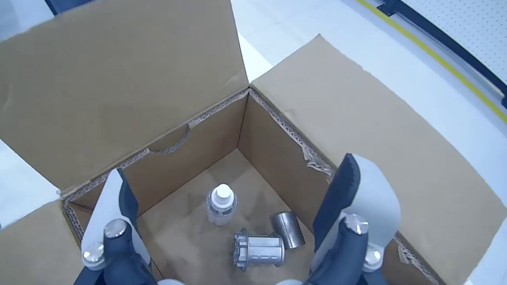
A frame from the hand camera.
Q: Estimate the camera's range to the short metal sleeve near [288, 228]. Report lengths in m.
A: The depth is 0.31 meters.
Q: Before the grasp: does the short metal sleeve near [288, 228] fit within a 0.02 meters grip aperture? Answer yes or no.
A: no
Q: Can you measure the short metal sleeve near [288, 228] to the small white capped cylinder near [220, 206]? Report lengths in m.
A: I'd say 0.13 meters.
